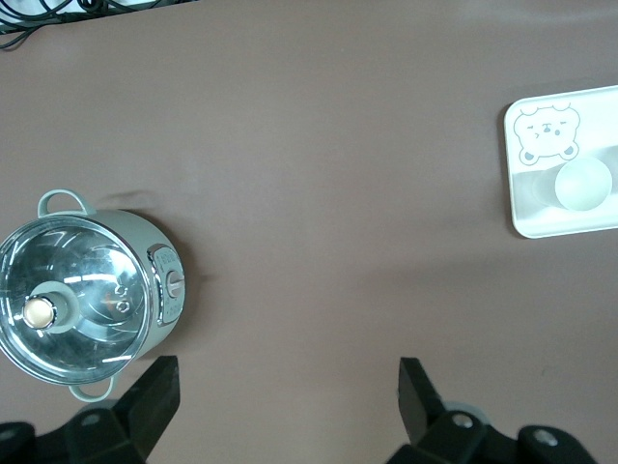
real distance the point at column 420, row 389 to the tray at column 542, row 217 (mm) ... 591
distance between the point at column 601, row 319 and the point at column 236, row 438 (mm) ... 655
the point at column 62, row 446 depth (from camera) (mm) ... 99
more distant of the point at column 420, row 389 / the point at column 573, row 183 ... point at column 573, row 183
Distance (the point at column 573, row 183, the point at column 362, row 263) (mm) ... 334
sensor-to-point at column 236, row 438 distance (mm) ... 664
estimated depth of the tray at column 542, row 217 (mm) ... 602
